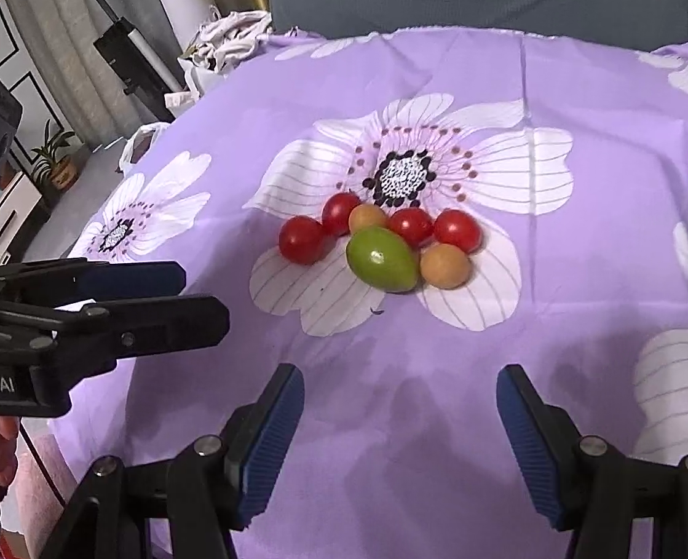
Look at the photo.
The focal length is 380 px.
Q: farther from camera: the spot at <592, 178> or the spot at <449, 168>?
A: spot at <449, 168>
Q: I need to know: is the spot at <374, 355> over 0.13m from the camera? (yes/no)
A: Yes
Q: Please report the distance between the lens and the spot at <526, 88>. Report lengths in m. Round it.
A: 0.31
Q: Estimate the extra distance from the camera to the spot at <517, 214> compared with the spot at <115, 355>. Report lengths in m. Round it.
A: 0.12
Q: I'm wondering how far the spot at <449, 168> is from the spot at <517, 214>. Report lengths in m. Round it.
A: 0.06
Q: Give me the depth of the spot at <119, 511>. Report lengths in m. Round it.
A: 0.06
